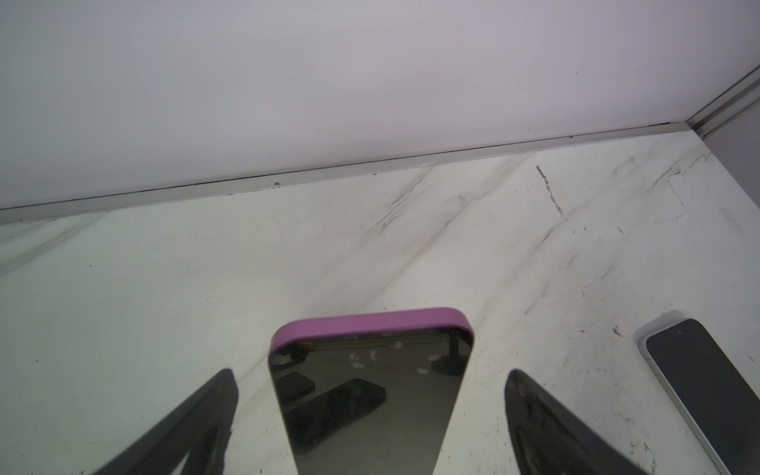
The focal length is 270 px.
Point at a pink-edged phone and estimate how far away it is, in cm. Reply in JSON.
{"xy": [368, 375], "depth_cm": 9.2}
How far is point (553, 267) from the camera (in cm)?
29.9
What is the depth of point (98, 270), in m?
0.268
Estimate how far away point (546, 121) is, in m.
0.370
